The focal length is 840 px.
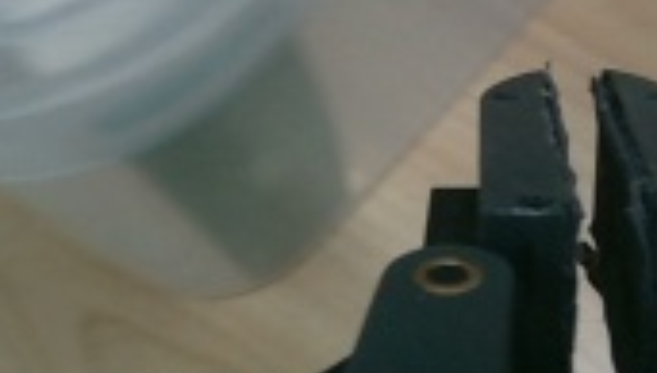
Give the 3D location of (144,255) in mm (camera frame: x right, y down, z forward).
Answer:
(-35, 13, 182)

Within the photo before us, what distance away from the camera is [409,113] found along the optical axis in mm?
181

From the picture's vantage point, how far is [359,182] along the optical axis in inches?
7.36

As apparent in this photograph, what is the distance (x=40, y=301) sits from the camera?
0.193 meters

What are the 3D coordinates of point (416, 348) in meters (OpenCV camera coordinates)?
(0.007, 0.012, 0.064)

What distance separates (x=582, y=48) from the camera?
19.6 centimetres

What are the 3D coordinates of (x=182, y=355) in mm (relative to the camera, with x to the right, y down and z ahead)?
(-28, 34, 185)

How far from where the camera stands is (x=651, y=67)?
19.2 centimetres

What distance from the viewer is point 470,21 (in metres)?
0.172

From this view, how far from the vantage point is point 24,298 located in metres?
0.194

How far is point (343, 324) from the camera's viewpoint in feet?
0.596

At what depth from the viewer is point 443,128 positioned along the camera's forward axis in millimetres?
195

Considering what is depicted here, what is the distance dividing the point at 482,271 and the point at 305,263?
4.63 inches
